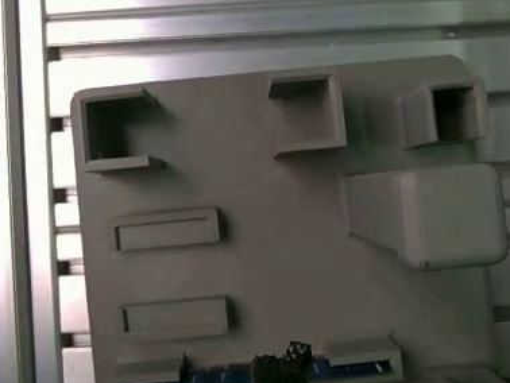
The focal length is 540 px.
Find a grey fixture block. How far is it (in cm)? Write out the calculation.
Pixel: (440, 215)
Edge pixels: (421, 169), (431, 269)
Apparent size = sqrt((431 - 421)^2 + (269 - 169)^2) = 100 px
Physical size: about 2.8 cm
Depth = focal length * physical size / apparent size = 540 * 2.8 / 100 = 15.1 cm
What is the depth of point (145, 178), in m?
0.288
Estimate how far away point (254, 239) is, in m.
0.287
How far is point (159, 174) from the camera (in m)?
0.288
